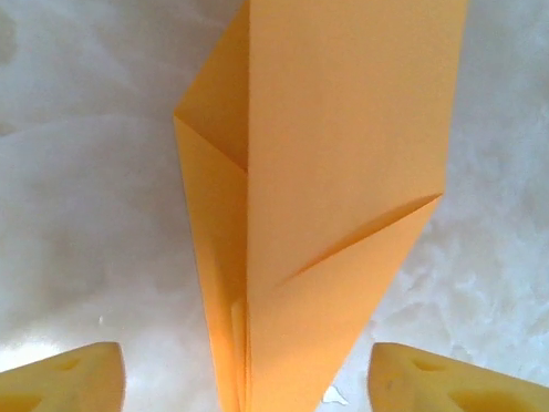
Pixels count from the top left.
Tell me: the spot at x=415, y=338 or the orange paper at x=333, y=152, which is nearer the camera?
the orange paper at x=333, y=152
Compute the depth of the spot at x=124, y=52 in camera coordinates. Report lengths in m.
about 0.098m
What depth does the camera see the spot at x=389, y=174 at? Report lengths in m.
about 0.141m
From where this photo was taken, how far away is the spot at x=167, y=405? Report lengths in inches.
about 5.0in
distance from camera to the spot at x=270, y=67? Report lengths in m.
about 0.112m
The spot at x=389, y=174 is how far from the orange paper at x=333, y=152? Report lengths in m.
about 0.026m
